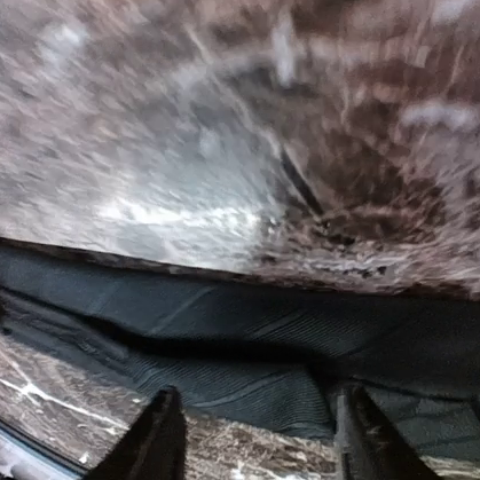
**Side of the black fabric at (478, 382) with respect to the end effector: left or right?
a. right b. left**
a.

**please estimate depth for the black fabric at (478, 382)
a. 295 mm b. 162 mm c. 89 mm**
c.

